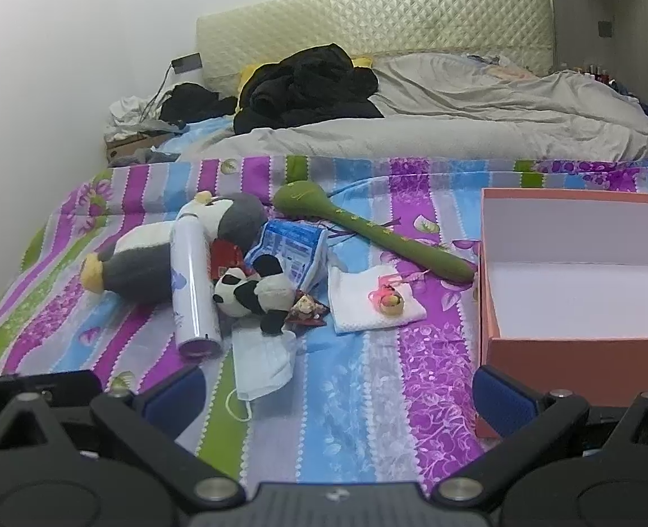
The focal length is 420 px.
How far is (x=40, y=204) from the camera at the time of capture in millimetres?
1401

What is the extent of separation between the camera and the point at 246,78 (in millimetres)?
1879

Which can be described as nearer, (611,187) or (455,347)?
(455,347)

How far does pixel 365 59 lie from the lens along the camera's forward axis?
1.854m

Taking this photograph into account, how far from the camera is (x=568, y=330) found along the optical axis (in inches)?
17.04

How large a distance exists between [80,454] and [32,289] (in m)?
0.899

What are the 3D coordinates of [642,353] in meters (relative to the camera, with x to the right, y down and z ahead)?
(0.245, 0.069, 0.248)

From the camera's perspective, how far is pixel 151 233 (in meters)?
0.619

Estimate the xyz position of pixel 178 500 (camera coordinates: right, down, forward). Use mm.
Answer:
(-25, 41, 60)

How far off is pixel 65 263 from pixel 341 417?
760mm

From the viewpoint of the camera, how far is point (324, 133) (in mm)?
974

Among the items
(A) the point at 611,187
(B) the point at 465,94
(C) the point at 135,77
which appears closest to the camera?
(A) the point at 611,187

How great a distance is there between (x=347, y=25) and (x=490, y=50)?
72.2 cm

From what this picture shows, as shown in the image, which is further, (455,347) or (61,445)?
(455,347)

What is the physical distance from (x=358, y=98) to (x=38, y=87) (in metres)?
1.331

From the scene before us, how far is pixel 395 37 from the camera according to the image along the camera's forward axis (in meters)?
1.829

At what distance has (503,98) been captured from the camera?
1038mm

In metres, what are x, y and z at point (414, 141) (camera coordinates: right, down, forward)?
(0.188, -0.258, 0.839)

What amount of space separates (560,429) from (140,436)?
0.289ft

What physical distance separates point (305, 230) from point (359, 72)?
0.860m

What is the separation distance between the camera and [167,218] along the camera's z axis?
3.002 ft

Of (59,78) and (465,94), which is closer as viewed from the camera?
(465,94)

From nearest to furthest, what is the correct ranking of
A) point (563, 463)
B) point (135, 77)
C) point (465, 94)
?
point (563, 463), point (465, 94), point (135, 77)
